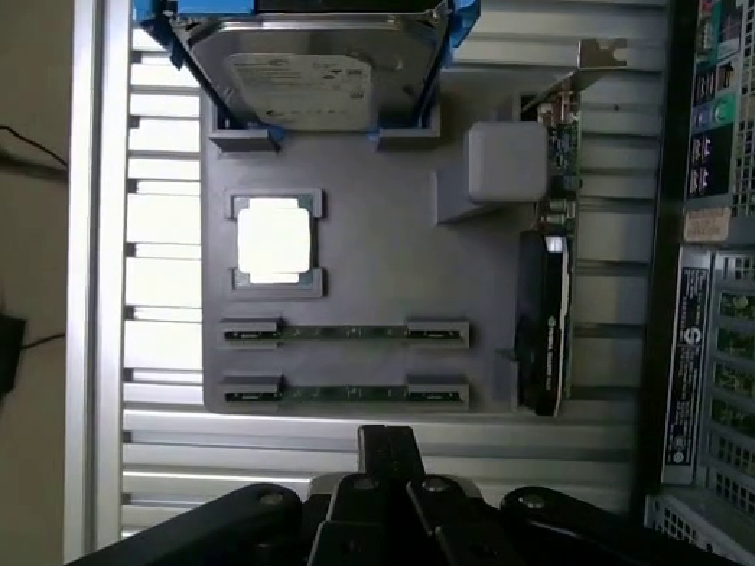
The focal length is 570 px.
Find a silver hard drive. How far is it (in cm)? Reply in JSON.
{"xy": [315, 65], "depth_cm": 23.2}
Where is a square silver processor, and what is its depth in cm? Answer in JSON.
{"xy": [273, 240], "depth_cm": 33.2}
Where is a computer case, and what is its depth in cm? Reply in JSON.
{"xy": [747, 290], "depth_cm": 30.0}
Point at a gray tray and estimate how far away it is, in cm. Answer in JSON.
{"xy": [371, 276], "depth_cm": 34.5}
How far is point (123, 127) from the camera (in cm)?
35.2
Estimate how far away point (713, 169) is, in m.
0.304
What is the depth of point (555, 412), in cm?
27.9
